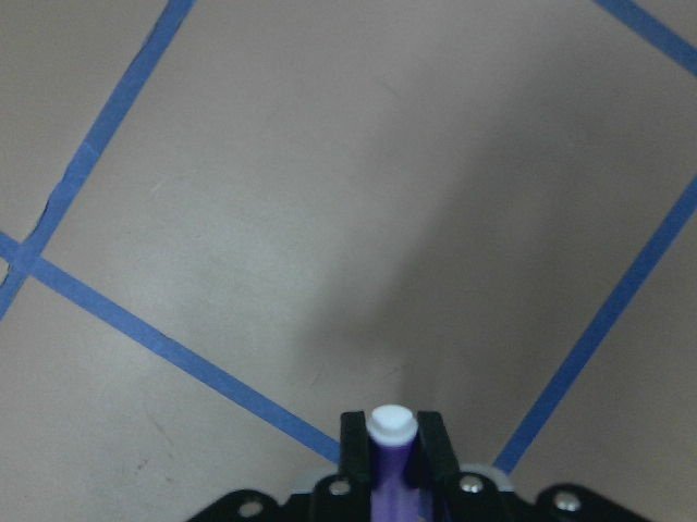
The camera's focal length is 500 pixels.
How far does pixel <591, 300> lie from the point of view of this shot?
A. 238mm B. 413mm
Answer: A.
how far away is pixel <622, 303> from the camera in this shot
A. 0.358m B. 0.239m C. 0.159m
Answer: B.
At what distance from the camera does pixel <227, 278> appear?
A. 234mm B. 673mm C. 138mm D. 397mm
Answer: A.
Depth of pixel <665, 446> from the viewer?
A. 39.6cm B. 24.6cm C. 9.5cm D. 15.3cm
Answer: B.
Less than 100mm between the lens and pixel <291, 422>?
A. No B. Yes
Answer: A.
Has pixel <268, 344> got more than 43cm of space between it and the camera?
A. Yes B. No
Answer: B.
